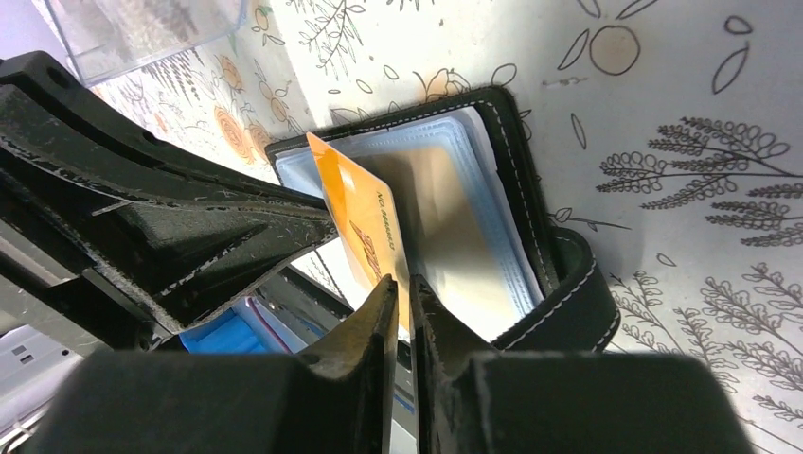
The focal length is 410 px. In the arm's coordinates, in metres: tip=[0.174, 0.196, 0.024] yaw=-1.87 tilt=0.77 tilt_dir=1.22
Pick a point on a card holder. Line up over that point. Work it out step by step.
Card holder: at (573, 322)
Where the gripper would land: (406, 279)
Offset right in the image ≈ 0.057 m
Offset up in the image ≈ 0.040 m, after correcting for the viewing angle (in raw pixels, the point is below the landing spot)
Image right, in the arm's axes = (cos(yaw), sin(yaw)) = (cos(-1.87), sin(-1.87)) = (-0.295, -0.956)
Image up, in the arm's axes = (-sin(yaw), cos(yaw)) = (0.956, -0.295)
Move = offset right × image right + offset up × image up = 0.057 × (-0.295, -0.956) + 0.040 × (0.956, -0.295) = (0.021, -0.066) m
Goal = tip + move = (0.174, 0.196) + (0.021, -0.066) = (0.195, 0.130) m
Length of the move = √(0.021² + (-0.066)²) = 0.069 m
Already lined up (within 0.02 m)? 0.069 ≥ 0.02, so no
